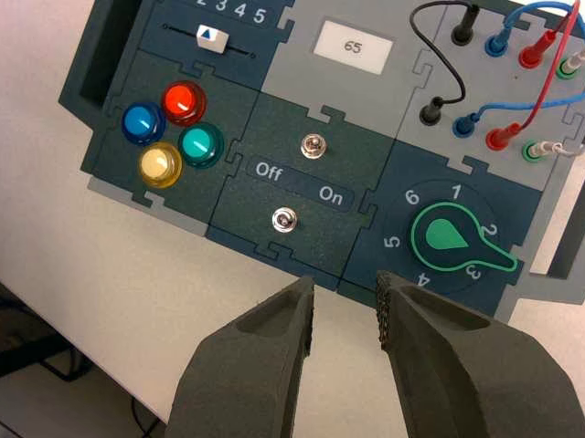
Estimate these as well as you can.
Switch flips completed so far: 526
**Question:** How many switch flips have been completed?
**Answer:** 526 switch flips

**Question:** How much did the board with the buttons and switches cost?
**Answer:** Can't tell from the photo

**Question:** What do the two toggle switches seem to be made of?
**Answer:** Shiny metal

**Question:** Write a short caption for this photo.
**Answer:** A dark gripper hovers near a control board with buttons, switches, a dial and plugged-in cables.

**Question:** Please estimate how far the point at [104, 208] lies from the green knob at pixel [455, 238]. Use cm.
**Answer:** Around 30.0 centimetres

